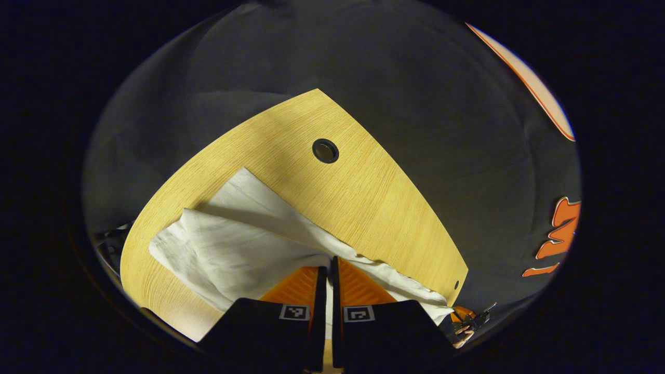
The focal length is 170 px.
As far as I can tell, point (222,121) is thirteen inches from the camera.
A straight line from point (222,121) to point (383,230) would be twenty inches long.
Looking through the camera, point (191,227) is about six inches away.
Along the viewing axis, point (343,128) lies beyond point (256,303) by twelve inches.
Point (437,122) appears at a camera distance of ten inches.
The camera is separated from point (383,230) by fourteen inches.
